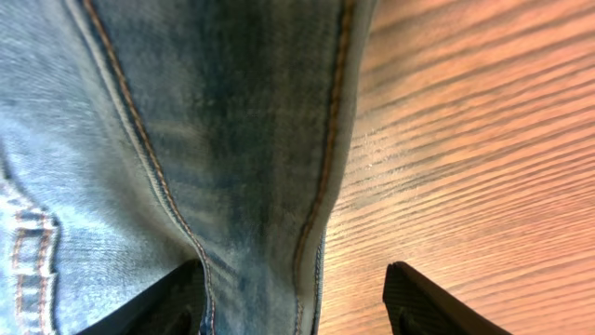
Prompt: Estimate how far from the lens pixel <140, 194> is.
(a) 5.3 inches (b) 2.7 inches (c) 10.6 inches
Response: (a)

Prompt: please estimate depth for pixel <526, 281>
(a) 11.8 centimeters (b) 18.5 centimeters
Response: (b)

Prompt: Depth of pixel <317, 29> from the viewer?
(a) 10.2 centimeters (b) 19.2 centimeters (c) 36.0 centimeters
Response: (a)

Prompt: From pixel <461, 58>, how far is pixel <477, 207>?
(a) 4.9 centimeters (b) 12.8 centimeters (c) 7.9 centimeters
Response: (c)

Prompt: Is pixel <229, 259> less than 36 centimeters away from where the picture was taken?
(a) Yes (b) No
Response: (a)

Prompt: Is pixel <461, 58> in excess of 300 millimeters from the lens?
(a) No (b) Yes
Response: (a)

